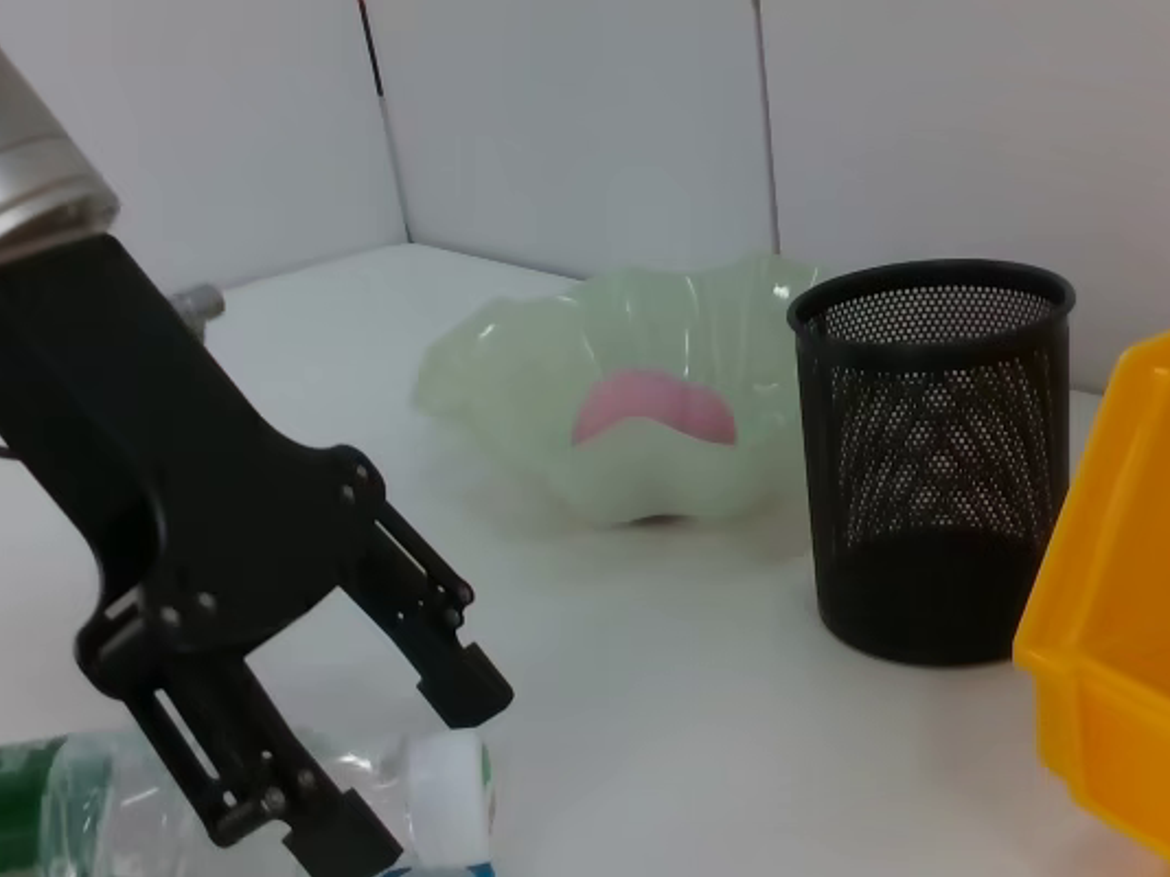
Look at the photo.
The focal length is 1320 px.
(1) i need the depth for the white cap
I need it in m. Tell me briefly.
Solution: 0.314 m from the camera.
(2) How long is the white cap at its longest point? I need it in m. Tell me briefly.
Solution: Looks like 0.031 m.
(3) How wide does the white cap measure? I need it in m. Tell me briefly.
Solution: Close to 0.019 m.
